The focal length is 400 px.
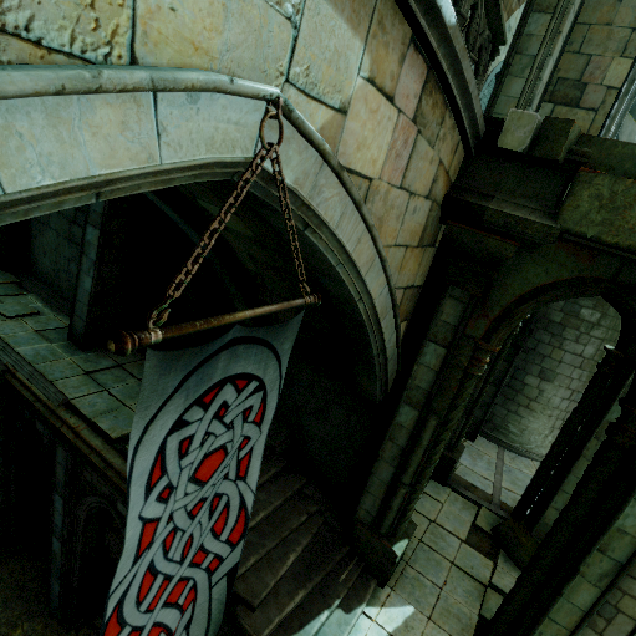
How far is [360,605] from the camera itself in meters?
6.79

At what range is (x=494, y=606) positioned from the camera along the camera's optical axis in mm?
7484

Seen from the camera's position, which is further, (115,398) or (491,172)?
(115,398)

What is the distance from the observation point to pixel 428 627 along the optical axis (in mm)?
6806

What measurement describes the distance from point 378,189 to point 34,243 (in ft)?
42.6

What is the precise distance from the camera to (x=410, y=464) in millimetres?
6778

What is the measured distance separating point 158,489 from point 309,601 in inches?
208

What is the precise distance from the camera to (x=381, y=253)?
14.5 feet

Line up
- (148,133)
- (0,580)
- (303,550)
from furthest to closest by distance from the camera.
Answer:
1. (0,580)
2. (303,550)
3. (148,133)

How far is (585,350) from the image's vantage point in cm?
1235

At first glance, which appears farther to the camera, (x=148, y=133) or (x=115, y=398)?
(x=115, y=398)

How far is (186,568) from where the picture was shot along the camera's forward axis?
12.1 feet

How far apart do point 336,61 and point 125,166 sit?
181 centimetres

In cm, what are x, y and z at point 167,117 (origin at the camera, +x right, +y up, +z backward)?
(-70, 94, -199)

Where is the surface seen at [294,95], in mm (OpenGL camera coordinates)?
(-143, 1455, -2731)

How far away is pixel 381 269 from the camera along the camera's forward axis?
15.5 feet

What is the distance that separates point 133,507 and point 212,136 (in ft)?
7.48

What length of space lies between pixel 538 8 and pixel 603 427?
29.3 feet

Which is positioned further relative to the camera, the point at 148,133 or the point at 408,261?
the point at 408,261

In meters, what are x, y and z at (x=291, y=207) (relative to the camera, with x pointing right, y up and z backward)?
(-0.18, 0.83, -3.09)

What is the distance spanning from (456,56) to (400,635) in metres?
8.48

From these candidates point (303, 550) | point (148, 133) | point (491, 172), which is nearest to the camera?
point (148, 133)

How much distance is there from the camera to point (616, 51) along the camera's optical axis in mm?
10863
